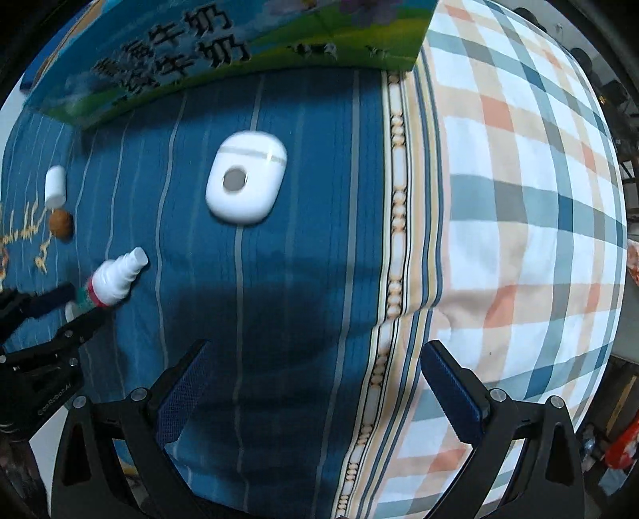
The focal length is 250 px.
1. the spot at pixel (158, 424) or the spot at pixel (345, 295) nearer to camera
The spot at pixel (158, 424) is nearer.
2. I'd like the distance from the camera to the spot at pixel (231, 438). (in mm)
The spot at pixel (231, 438) sits about 150 mm away.
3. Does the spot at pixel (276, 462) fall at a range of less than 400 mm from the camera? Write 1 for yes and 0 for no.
1
